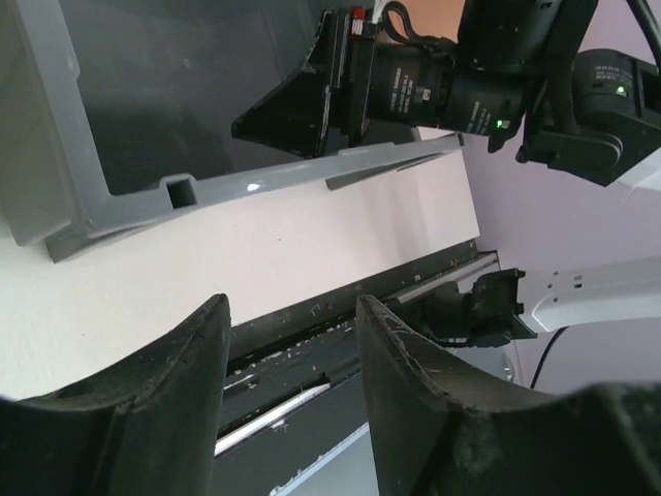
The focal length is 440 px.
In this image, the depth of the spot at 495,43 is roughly 27.4 cm.
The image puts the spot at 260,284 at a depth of 43.6 cm.
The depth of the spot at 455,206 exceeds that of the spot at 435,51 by 49.8 cm.
